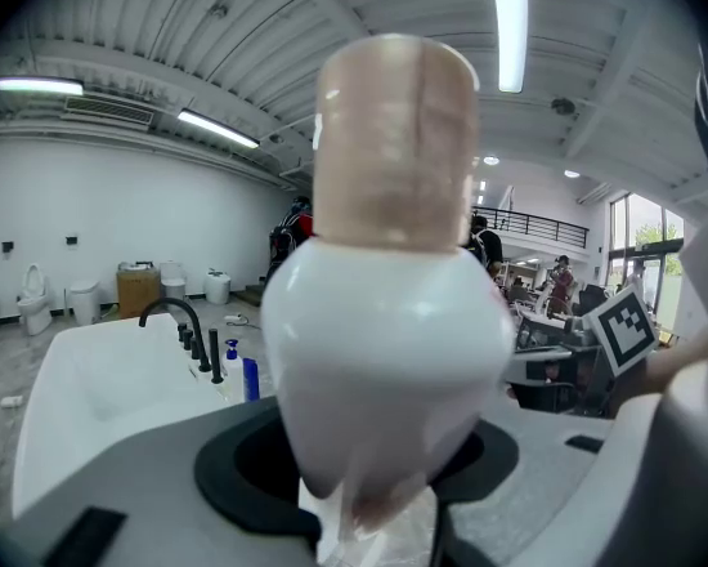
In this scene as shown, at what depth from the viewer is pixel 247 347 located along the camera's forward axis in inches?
73.14

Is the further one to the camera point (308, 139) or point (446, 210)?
point (308, 139)

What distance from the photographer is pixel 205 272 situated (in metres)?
3.213

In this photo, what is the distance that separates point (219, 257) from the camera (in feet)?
11.258

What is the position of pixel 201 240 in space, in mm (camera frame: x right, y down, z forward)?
(-2809, -839, 3061)

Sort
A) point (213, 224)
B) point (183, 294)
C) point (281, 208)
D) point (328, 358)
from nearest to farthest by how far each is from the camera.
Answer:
point (328, 358) → point (183, 294) → point (213, 224) → point (281, 208)

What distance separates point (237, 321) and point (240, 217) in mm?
2391

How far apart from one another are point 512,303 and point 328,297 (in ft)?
12.600

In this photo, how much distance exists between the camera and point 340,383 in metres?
0.057

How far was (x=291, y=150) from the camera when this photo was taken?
3129 millimetres

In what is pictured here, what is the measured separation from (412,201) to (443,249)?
22 millimetres

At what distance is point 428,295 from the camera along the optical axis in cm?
6.2

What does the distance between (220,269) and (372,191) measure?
435.9 cm

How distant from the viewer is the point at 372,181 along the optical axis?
6.8cm

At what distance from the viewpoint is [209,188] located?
2.982 meters

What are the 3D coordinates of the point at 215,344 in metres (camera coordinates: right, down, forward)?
(-0.461, 0.196, 0.549)

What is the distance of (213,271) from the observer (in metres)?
3.299

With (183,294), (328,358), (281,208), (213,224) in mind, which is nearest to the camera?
(328,358)

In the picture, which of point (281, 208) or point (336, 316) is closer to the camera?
point (336, 316)

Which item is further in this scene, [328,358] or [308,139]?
[308,139]

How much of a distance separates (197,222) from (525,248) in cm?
1065.0

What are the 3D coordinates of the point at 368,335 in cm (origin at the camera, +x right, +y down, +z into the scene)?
(0.5, 1.6, 5.8)

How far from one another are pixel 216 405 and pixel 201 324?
7.579 feet
